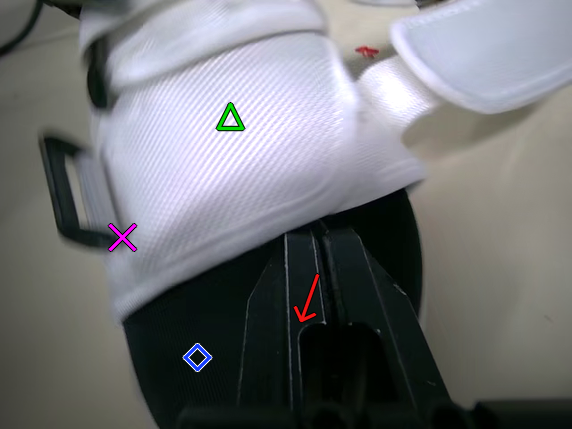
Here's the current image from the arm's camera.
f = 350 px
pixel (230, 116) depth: 9 cm
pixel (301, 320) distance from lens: 6 cm
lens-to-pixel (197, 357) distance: 9 cm
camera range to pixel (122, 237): 9 cm
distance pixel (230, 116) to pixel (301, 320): 6 cm
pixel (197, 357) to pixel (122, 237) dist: 4 cm
